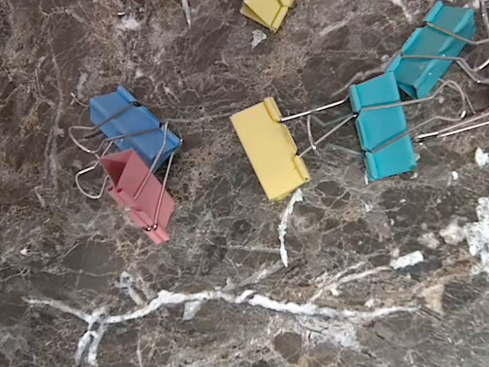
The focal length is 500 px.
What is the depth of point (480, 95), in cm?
28.4
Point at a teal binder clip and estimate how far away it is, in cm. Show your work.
Position in the image: (384, 134)
Edge pixels: (370, 79), (394, 174)
Size in the image = sqrt((394 - 370)**2 + (174 - 79)**2) = 98 px
Real size ~ 5.1 cm
Depth = focal length * real size / size in the image = 500 * 5.1 / 98 = 26.0 cm
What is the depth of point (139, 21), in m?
0.314
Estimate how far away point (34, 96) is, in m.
0.318
